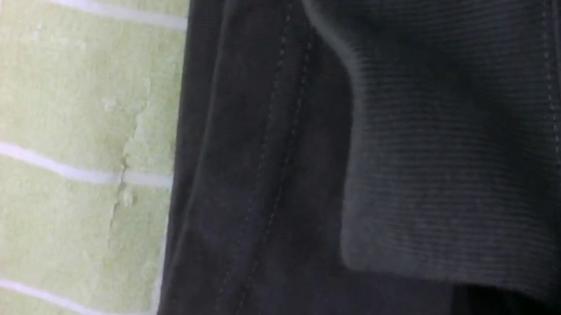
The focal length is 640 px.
whether the ribbed sleeve cuff seen at (451, 101) is farther from the viewer than the tablecloth seen at (63, 65)
(A) No
(B) Yes
(A)

How far is the spot at (23, 301) from me, looking through this camera?
(A) 4.7 inches
(B) 10.0 inches
(C) 6.9 inches
(D) 3.3 inches
(C)

What is the true 3D distance from the ribbed sleeve cuff seen at (451, 101) to the spot at (439, 106)? I need it in inches.
0.1 inches.

